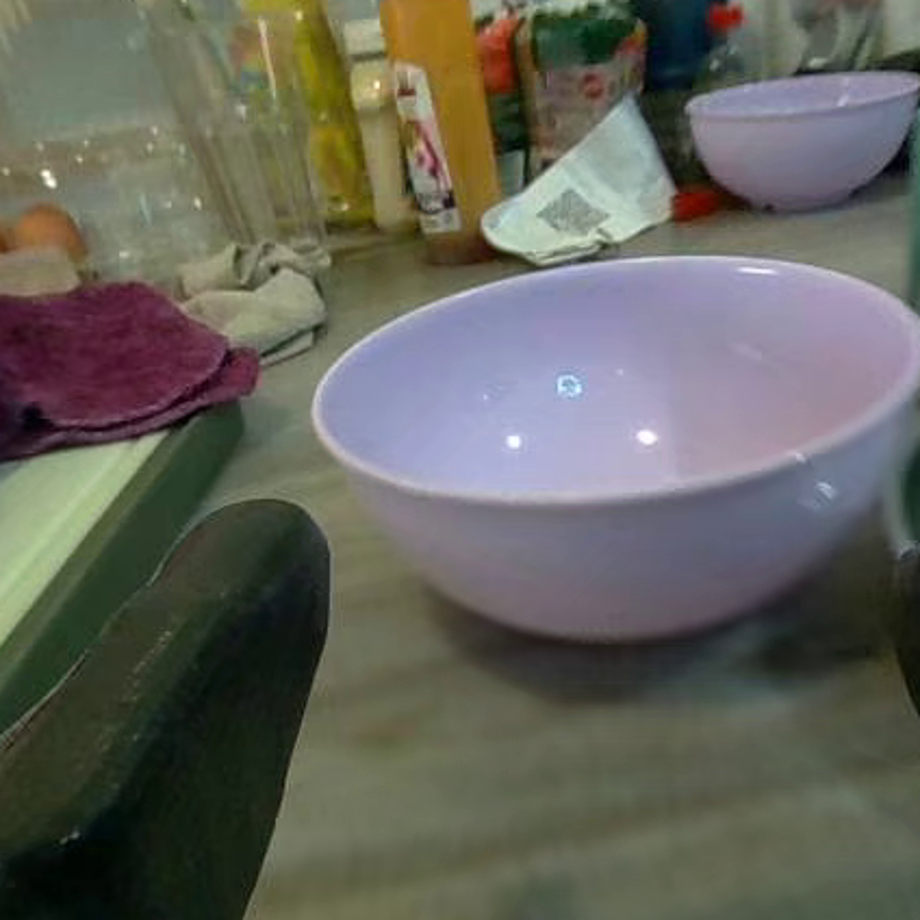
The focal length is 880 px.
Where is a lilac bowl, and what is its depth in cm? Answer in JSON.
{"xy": [623, 450], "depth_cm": 26.8}
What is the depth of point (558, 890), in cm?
16.5
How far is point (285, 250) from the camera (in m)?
0.484
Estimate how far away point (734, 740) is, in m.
0.189
